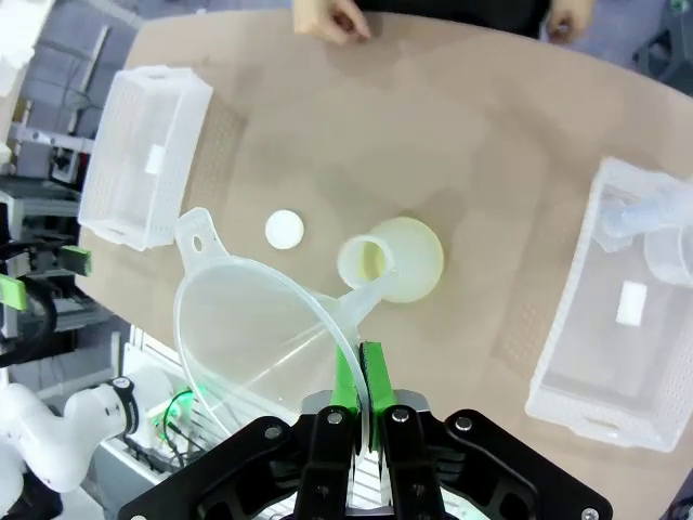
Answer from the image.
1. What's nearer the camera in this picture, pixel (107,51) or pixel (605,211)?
Pixel (605,211)
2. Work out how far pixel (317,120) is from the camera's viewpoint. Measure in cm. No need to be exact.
51 centimetres
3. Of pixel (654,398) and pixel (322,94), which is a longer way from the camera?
Pixel (322,94)
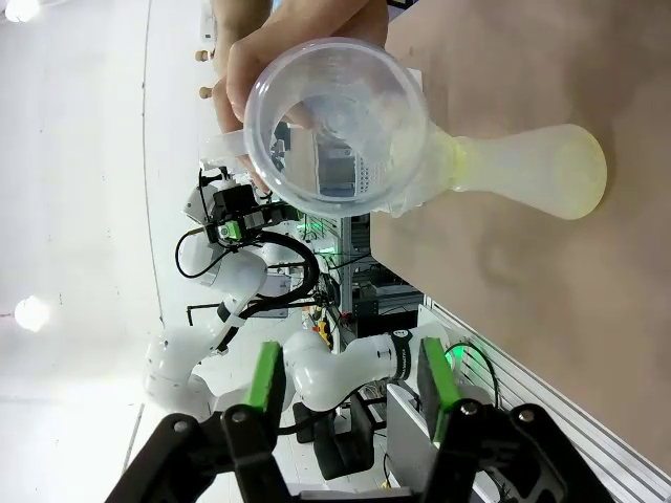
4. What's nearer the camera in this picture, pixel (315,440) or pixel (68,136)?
Pixel (315,440)
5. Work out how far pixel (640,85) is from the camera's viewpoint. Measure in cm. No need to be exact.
25 centimetres
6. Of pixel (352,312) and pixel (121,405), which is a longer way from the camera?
Pixel (121,405)
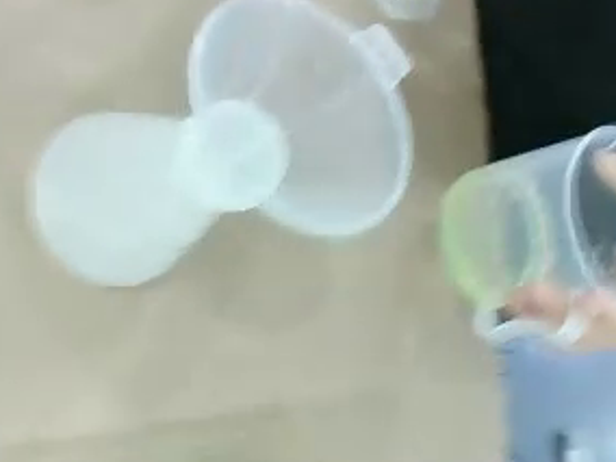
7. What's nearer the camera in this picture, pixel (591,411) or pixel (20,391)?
Pixel (20,391)
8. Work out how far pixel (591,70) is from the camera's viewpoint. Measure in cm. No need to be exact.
58 centimetres
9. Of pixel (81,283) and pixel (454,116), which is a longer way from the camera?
Pixel (454,116)
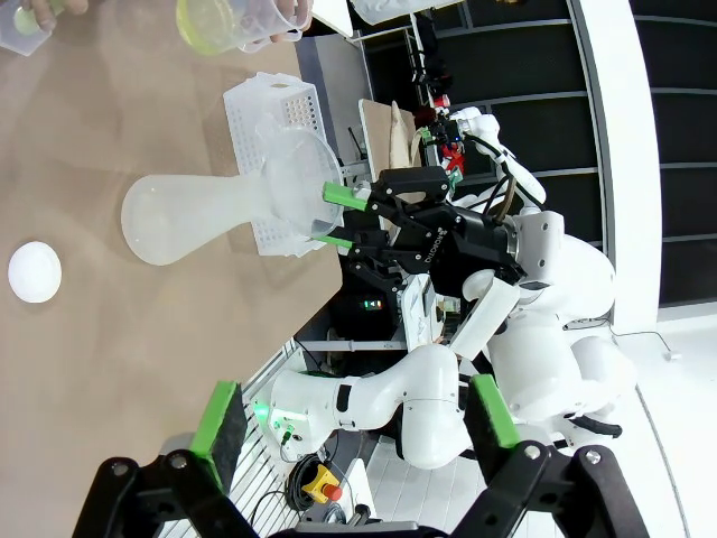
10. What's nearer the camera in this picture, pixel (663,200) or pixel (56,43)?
Pixel (56,43)
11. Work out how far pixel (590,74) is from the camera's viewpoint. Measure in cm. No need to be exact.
362 centimetres
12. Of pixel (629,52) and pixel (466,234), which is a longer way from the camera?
Pixel (629,52)
